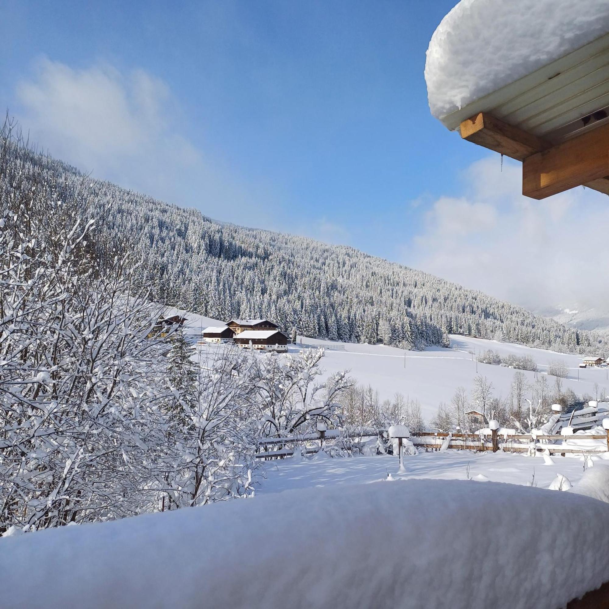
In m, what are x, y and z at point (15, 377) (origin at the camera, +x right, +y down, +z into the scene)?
(-3.39, 0.86, 4.55)

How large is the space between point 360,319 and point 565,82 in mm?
75959

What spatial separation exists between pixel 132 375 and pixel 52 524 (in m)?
1.97

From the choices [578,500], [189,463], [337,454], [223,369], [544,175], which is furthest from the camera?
[337,454]

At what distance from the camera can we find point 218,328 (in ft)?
168

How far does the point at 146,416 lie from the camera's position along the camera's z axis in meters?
5.80

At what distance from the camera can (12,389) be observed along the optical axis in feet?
13.0

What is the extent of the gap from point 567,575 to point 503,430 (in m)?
15.3

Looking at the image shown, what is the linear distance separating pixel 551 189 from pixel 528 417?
3325 cm

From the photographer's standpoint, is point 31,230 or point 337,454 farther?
point 337,454

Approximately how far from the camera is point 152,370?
675 cm

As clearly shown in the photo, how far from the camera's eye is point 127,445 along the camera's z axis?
5.52 meters

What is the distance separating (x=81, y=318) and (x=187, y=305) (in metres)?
2.97

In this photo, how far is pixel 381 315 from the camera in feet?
259

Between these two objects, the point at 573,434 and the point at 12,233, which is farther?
the point at 573,434

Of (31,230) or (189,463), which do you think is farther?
(189,463)

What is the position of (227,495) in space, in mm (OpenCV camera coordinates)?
(-1430, 3520, 7164)

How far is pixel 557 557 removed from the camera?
4.00ft

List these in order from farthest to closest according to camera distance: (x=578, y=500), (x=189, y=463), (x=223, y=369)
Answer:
(x=223, y=369) > (x=189, y=463) > (x=578, y=500)

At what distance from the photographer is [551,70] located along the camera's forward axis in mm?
1782

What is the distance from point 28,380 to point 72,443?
105 cm

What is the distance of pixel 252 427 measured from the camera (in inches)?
406

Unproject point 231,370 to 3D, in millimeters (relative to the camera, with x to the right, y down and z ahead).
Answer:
(-1791, 1619, 9578)
